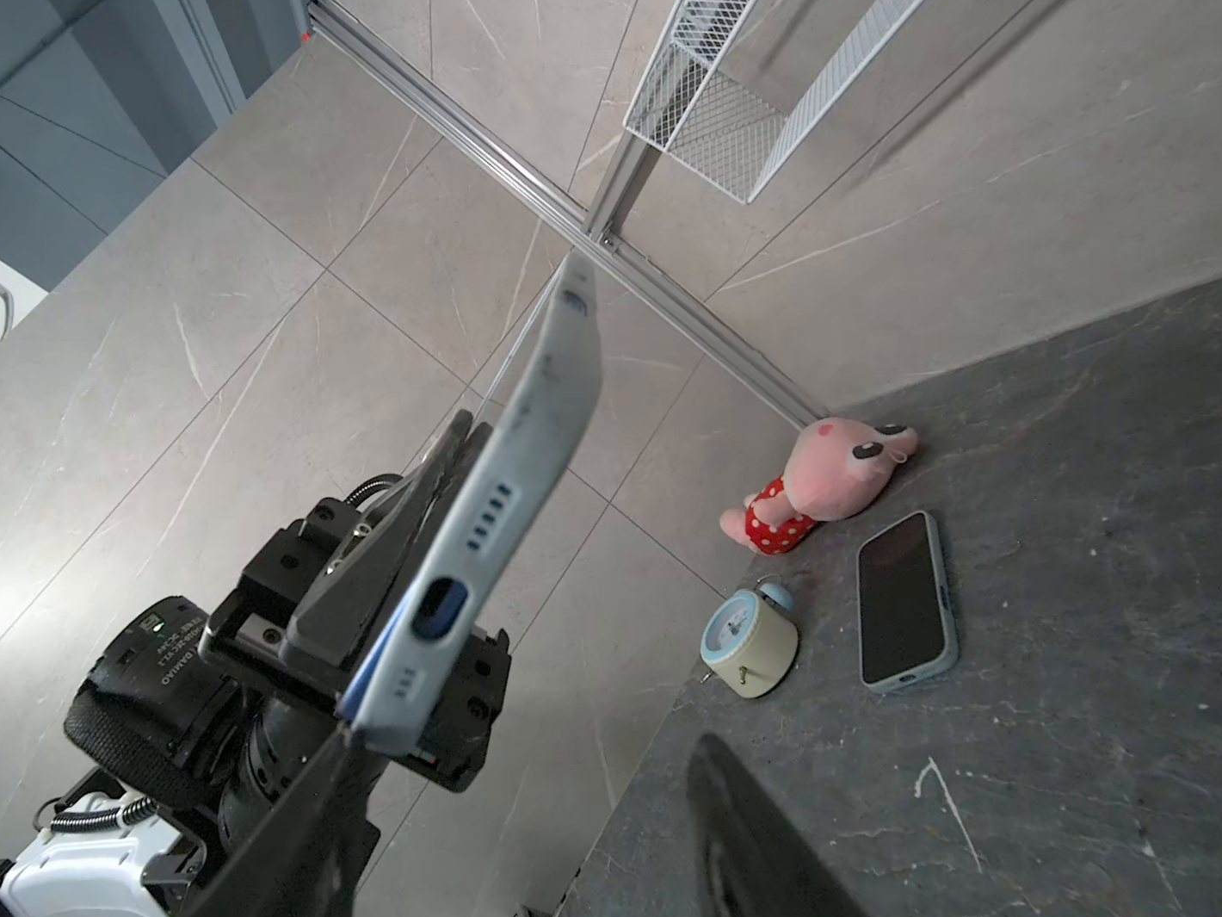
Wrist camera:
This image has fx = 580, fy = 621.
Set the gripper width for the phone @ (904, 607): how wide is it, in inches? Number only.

2.8

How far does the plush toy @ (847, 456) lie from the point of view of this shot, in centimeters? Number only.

56.3

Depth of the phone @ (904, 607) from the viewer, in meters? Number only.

0.454

